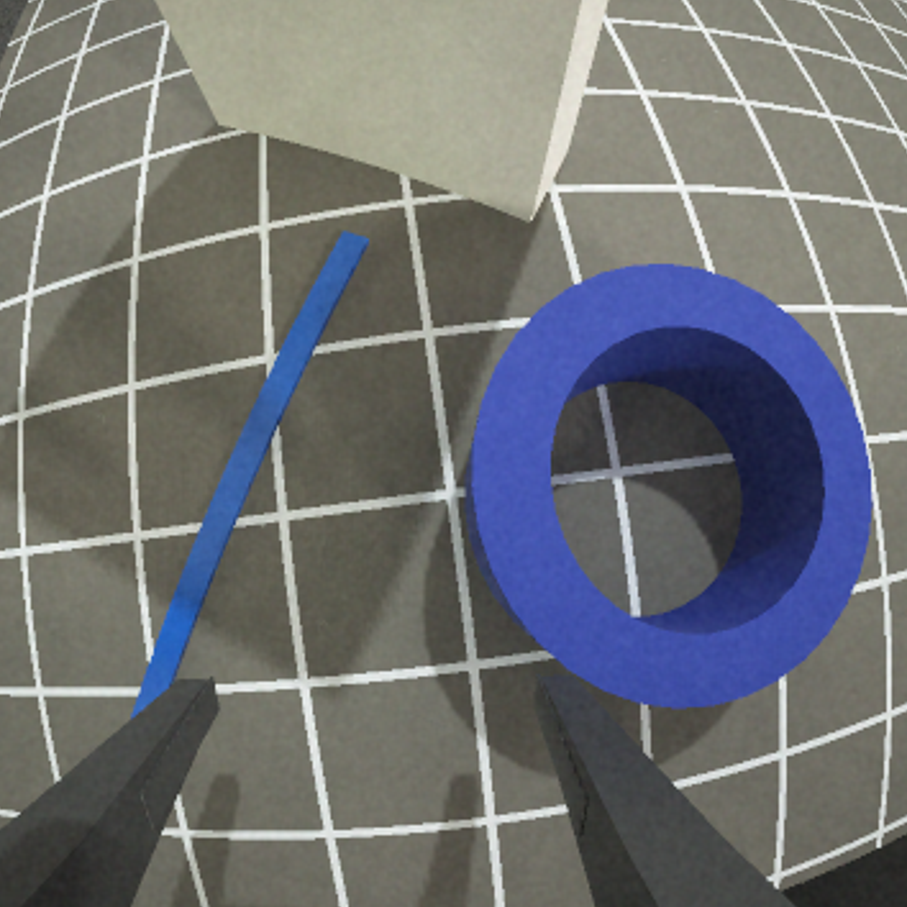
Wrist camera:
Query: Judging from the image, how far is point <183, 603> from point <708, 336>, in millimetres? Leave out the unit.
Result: 174
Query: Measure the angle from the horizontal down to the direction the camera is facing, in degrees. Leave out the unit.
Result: 79
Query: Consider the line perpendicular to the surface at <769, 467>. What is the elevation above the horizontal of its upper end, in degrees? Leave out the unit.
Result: 0
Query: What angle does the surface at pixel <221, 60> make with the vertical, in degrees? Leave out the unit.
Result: 0
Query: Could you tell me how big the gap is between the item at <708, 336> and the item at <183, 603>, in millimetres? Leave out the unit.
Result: 59
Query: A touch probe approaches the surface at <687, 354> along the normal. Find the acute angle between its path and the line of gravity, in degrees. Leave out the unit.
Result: 90
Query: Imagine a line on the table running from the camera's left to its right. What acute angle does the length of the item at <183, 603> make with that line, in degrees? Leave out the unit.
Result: 67
